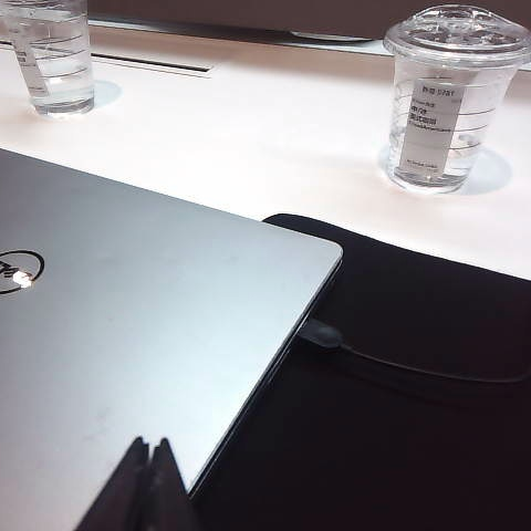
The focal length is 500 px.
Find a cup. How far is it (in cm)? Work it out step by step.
Position in the image: (48, 30)
Edge pixels: (17, 59), (90, 53)
Size in the image = sqrt((90 - 17)^2 + (59 - 53)^2) = 73 px
Actual size: about 7.3 cm
Depth = focal length * actual size / size in the image = 500 * 7.3 / 73 = 50.0 cm
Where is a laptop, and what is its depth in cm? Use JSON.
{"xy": [70, 314], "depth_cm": 26.4}
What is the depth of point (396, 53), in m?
0.348
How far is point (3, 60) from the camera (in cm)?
72.0
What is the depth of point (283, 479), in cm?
20.7
